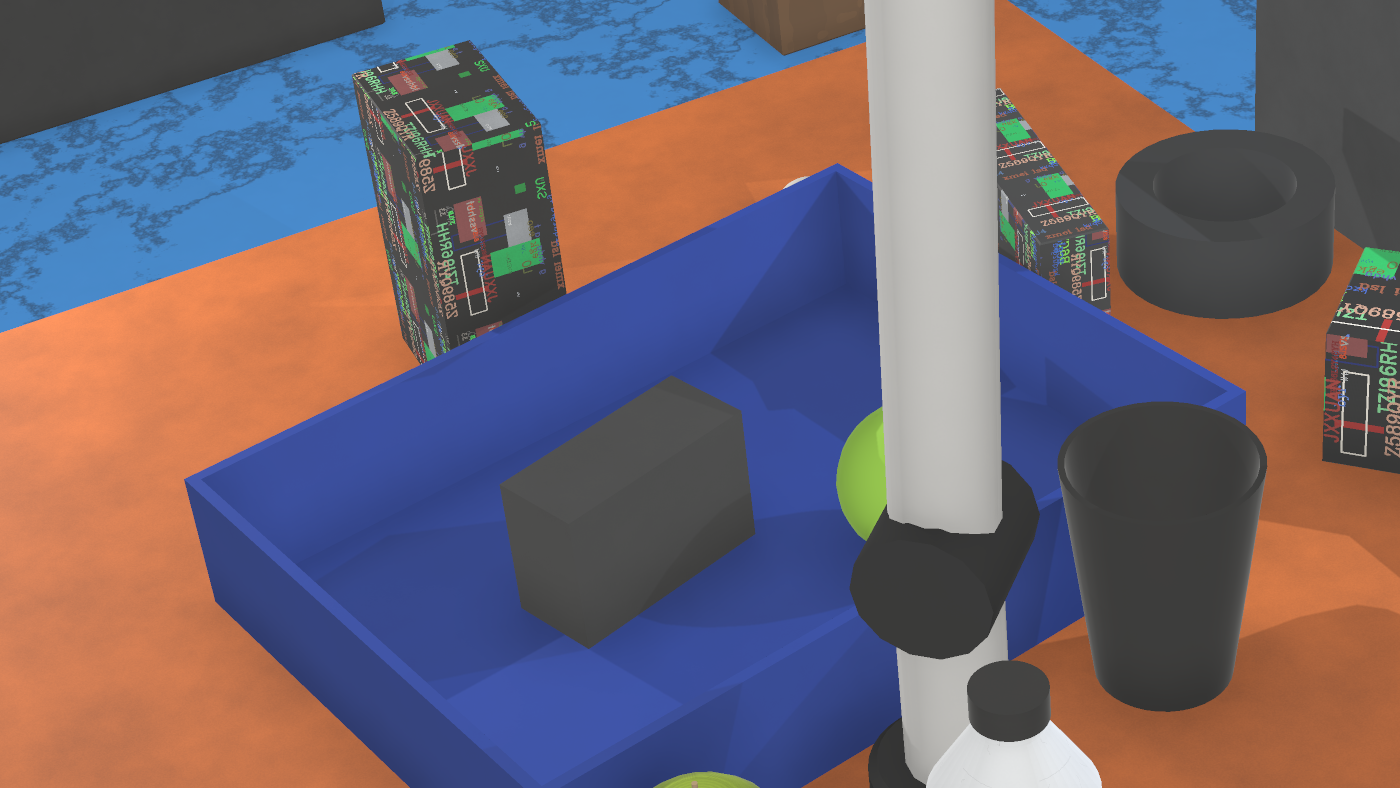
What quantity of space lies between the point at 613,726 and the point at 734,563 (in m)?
0.124

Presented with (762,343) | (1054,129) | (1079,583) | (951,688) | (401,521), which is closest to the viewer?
(951,688)

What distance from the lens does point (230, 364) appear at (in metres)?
1.561

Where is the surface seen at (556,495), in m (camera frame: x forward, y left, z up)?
(1.302, 0.066, -0.046)

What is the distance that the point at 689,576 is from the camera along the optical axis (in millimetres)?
1360

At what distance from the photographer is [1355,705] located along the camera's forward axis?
4.088 ft

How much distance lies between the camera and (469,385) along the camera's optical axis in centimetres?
142.3

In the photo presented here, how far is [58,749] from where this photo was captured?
51.58 inches

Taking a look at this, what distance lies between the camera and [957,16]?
969 millimetres

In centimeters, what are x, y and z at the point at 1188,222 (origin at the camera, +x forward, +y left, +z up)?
(149.1, -25.6, 9.0)

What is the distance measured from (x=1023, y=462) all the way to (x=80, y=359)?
53.5 centimetres

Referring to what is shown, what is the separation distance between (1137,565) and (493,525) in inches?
14.08

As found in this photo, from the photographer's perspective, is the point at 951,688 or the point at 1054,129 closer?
the point at 951,688

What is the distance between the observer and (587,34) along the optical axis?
3626 millimetres

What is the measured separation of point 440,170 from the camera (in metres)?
1.398

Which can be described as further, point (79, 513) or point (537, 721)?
point (79, 513)

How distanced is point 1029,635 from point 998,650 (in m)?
0.152

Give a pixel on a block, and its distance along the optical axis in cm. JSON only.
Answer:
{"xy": [629, 510], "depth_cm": 131.0}
